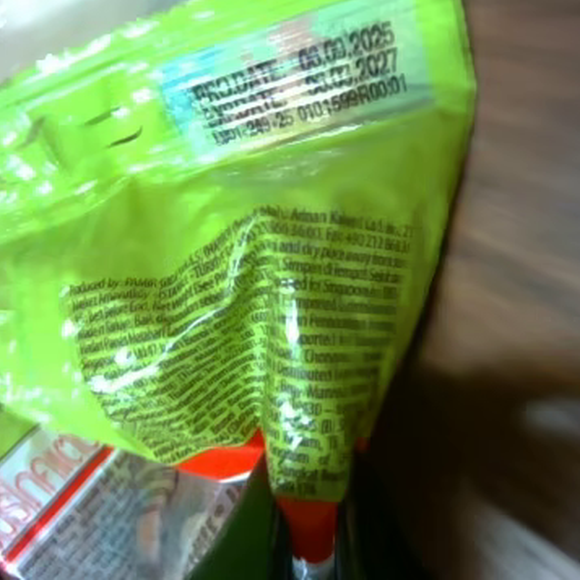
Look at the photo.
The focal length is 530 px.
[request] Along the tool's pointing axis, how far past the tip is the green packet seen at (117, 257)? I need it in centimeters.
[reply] 1.3
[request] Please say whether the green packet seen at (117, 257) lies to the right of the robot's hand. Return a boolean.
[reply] false
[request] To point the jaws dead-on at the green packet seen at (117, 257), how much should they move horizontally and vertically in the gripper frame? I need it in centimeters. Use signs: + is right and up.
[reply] -3.4, 3.7
